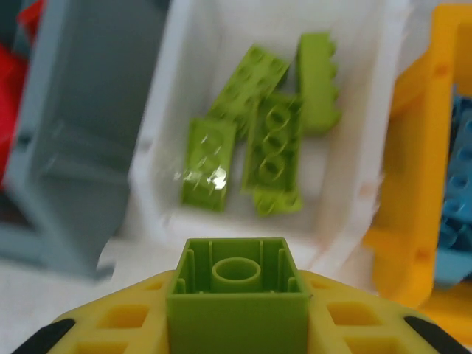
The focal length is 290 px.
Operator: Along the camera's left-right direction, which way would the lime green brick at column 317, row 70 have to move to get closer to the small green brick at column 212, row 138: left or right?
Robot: left
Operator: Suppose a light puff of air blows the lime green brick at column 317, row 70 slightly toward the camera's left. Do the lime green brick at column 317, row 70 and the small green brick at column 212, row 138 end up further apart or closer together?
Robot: closer together
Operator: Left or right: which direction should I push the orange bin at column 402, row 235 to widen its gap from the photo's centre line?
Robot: right
